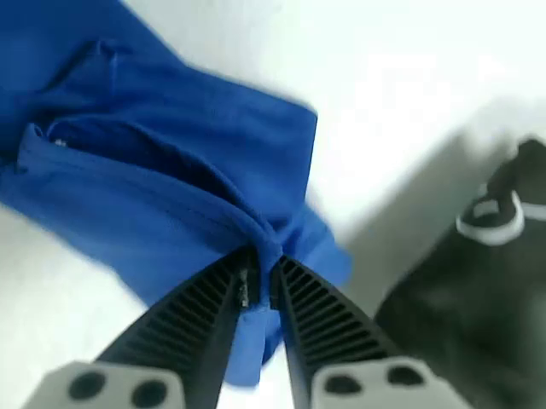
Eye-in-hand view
**Question:** What distance is the point at (371, 118) from the camera at? Measure in inches.
**Answer:** The depth is 7.6 inches.

**Question:** Give me the depth of the point at (335, 175). Measure in inches.
**Answer:** It's 7.8 inches away.

**Question:** I need the depth offset of the point at (467, 180) relative to the point at (528, 351), please. Measure in inches.
**Answer:** About 2.3 inches.

**Question:** Between the point at (127, 281) and the point at (252, 167), what's the distance? Measure in inches.
**Answer:** I get 3.3 inches.

**Question:** What's the depth to the point at (252, 167)? Measure in inches.
**Answer:** Depth: 7.2 inches.

